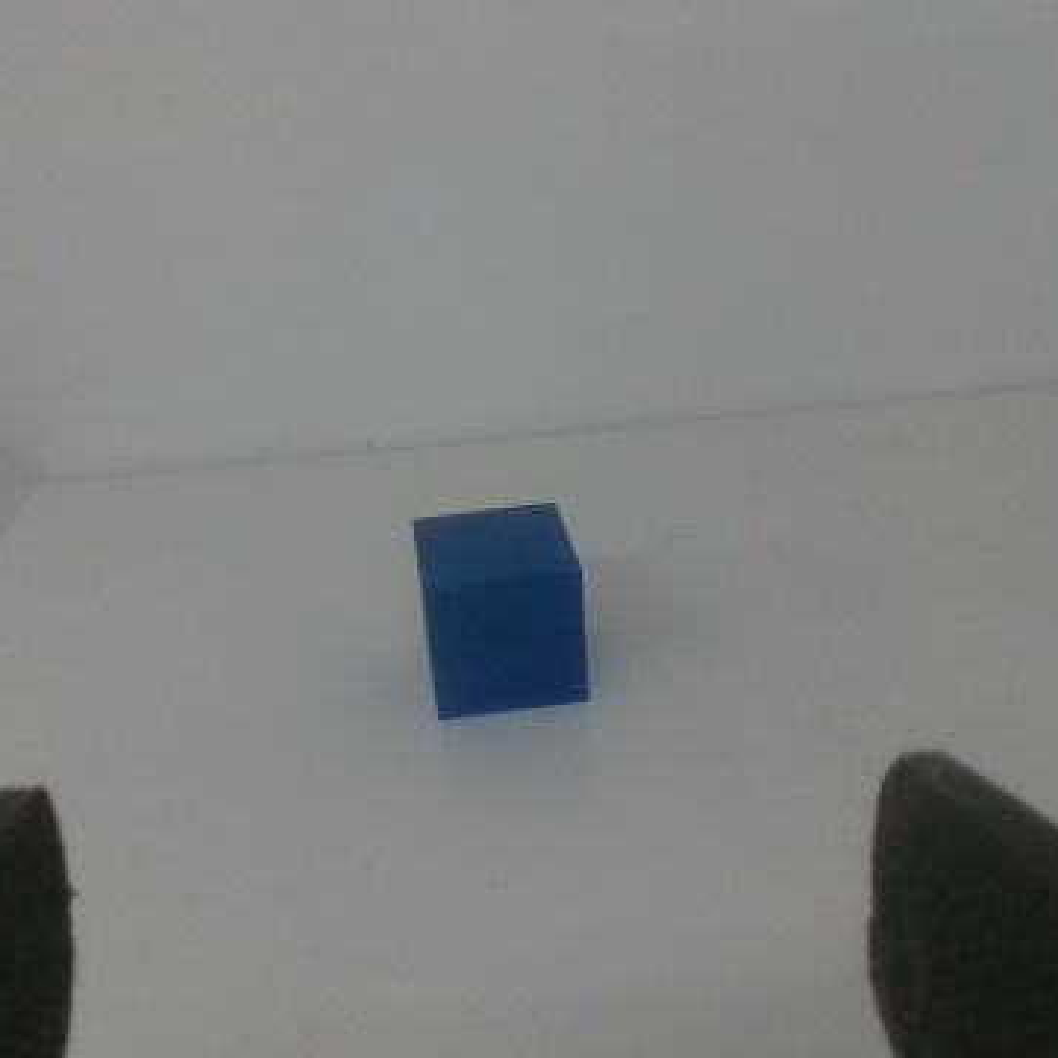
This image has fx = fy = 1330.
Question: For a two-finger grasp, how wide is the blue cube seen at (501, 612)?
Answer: Roughly 0.051 meters.

